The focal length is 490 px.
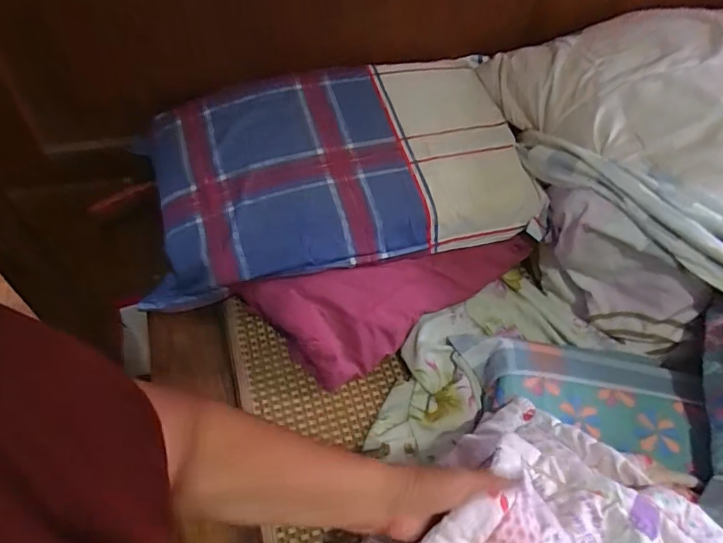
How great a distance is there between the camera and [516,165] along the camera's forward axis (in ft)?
2.60

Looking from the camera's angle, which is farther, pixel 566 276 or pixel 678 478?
pixel 566 276

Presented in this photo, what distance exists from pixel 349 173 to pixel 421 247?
0.16 m

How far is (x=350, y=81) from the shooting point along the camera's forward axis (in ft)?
2.81

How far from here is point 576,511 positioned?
46.1cm

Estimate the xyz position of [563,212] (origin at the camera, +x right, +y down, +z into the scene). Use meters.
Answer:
(0.301, -0.088, 0.733)

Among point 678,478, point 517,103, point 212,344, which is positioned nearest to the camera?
point 678,478

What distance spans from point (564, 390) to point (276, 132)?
22.07 inches

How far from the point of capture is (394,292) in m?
0.73

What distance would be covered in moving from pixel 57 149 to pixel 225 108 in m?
0.30

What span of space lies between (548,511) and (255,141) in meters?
0.63

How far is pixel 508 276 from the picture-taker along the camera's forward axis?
2.760ft

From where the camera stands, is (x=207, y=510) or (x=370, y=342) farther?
(x=370, y=342)

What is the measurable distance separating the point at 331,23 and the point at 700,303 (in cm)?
73.0

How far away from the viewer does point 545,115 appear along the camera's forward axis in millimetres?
769

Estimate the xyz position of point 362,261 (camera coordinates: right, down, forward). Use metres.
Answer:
(0.001, -0.015, 0.719)

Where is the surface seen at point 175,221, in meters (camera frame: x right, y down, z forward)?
(-0.278, -0.075, 0.734)

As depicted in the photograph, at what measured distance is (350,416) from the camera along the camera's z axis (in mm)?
697

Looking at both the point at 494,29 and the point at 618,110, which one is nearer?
the point at 618,110

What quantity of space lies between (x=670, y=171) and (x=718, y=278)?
15.2 cm

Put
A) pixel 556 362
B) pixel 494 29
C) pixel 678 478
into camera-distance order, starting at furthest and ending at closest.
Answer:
pixel 494 29
pixel 556 362
pixel 678 478

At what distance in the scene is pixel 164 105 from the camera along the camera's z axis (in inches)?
33.54

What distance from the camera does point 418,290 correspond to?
0.74 metres
